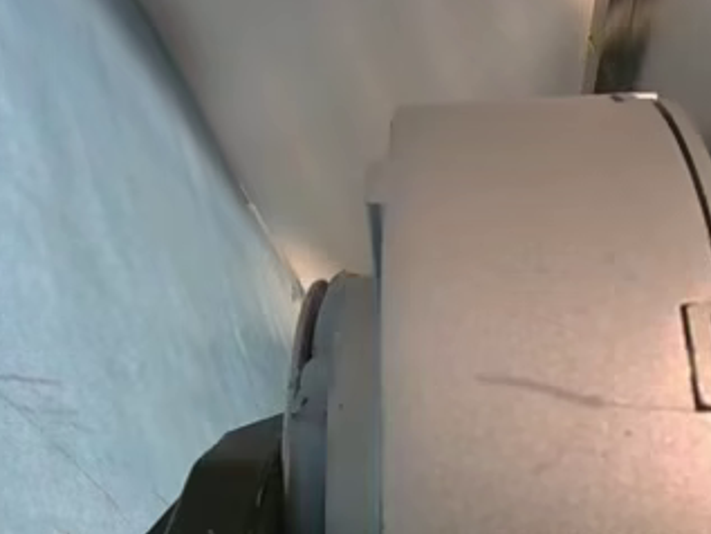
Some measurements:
Q: Estimate depth: point (x=501, y=351).
[A] 2.7in
[B] 1.3in
A: [A]
Q: Checking: how far is point (x=61, y=66) from my camera right now?
[A] 12.1in
[B] 29.3in
[C] 7.7in
[D] 18.8in
A: [D]
Q: How far away does point (x=552, y=398) sit from the point where this was shot?
[A] 23.7in
[B] 5.5in
[C] 2.7in
[D] 11.4in
A: [C]
